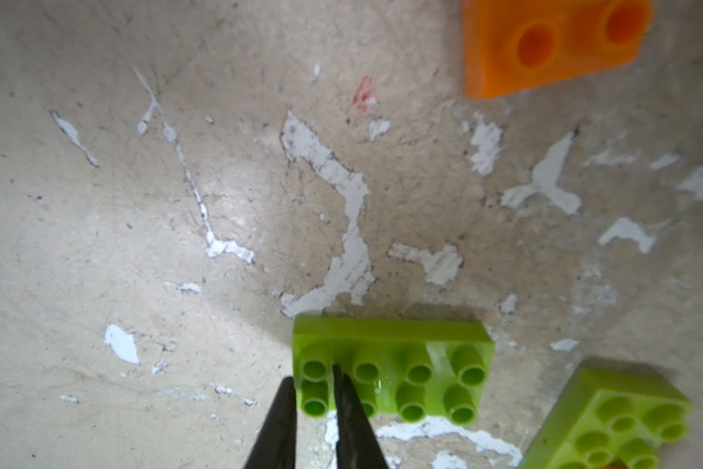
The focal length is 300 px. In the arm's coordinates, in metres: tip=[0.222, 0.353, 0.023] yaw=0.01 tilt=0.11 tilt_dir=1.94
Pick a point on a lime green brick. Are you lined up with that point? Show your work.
Lime green brick: pixel (392, 368)
Where the gripper would land: (315, 393)
Offset right in the image ≈ 0.025 m
Offset up in the image ≈ 0.008 m
Image right, in the arm's axes = (cos(yaw), sin(yaw)) = (cos(0.01), sin(0.01)) = (1.000, 0.010)
Image up, in the arm's axes = (-sin(yaw), cos(yaw)) = (-0.010, 1.000)
Move = offset right · image right + offset up · image up = 0.025 · (1.000, 0.010) + 0.008 · (-0.010, 1.000) = (0.025, 0.008) m
New position = tip + move = (0.222, 0.353) + (0.025, 0.008) = (0.247, 0.361) m
Distance to move = √(0.025² + 0.008²) = 0.026 m
Lined up (within 0.02 m)? 0.026 ≥ 0.02, so no
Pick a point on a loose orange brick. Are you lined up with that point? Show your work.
Loose orange brick: pixel (553, 22)
Where the gripper would land: (315, 393)
Offset right in the image ≈ 0.047 m
Offset up in the image ≈ 0.097 m
Image right, in the arm's axes = (cos(yaw), sin(yaw)) = (cos(0.01), sin(0.01)) = (1.000, 0.010)
Image up, in the arm's axes = (-sin(yaw), cos(yaw)) = (-0.010, 1.000)
Move = offset right · image right + offset up · image up = 0.047 · (1.000, 0.010) + 0.097 · (-0.010, 1.000) = (0.046, 0.097) m
New position = tip + move = (0.222, 0.353) + (0.046, 0.097) = (0.268, 0.450) m
Distance to move = √(0.046² + 0.097²) = 0.107 m
Lined up (within 0.02 m)? 0.107 ≥ 0.02, so no
